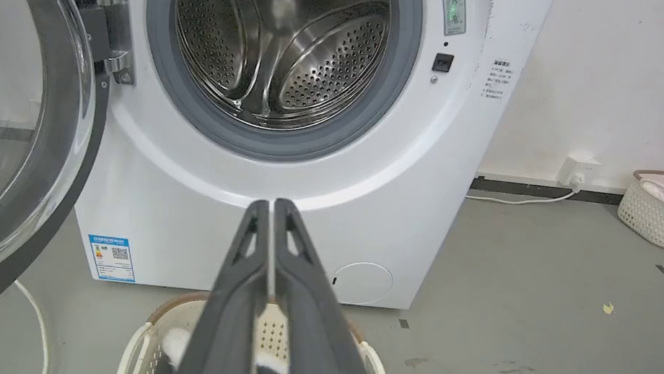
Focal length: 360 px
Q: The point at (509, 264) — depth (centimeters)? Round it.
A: Estimated at 95 cm.
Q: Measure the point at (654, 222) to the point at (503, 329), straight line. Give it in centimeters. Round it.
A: I get 74 cm.
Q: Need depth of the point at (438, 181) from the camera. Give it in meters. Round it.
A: About 0.55 m.
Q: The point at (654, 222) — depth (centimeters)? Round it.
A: Roughly 114 cm.
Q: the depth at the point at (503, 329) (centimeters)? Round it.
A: Roughly 76 cm.
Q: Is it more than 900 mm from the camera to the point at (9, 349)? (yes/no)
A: No
